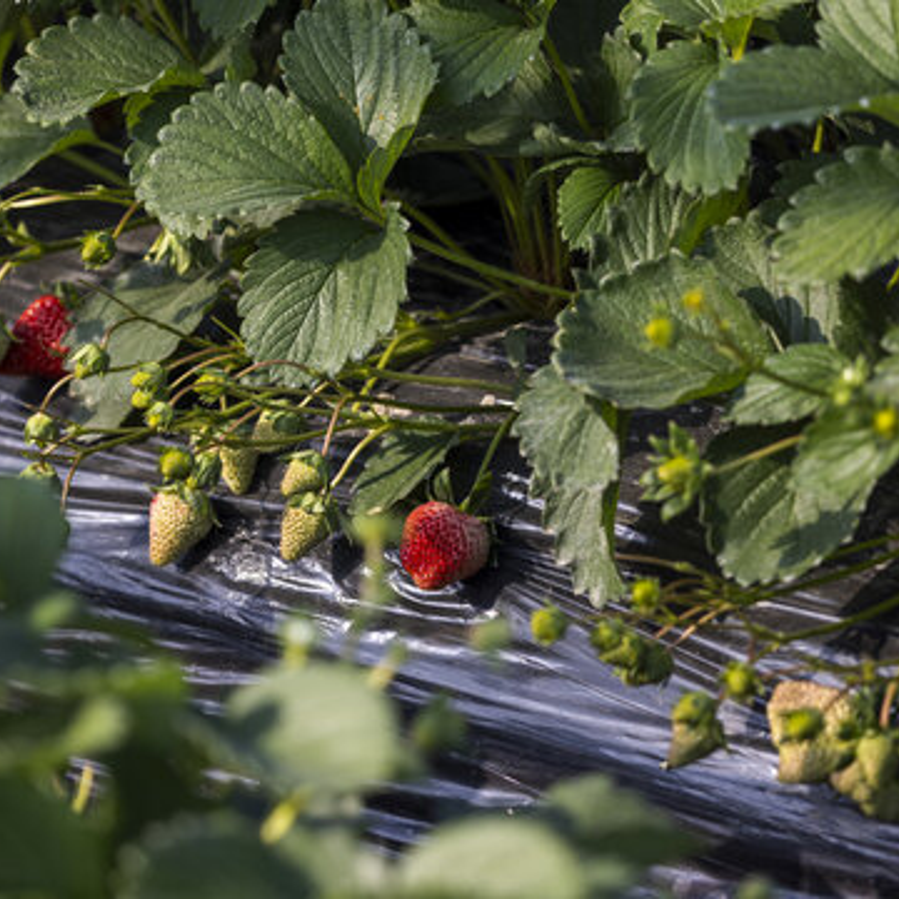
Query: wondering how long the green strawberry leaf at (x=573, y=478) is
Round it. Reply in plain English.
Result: It's about 3 inches long.
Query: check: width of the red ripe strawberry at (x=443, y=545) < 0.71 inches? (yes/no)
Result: No
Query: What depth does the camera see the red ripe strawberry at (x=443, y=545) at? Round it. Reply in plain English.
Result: That's 30 inches.
